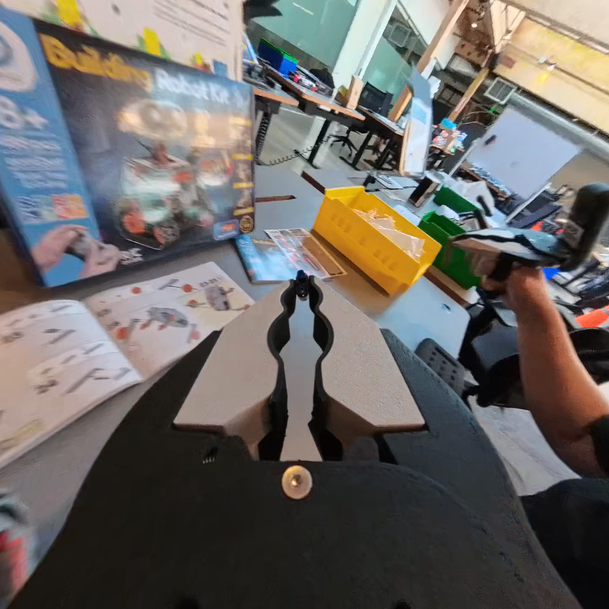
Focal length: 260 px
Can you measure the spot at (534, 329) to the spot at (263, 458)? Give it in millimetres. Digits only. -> 450
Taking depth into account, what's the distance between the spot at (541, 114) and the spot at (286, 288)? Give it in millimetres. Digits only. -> 7137
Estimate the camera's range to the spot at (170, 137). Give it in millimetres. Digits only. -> 315
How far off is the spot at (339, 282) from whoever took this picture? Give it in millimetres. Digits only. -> 548
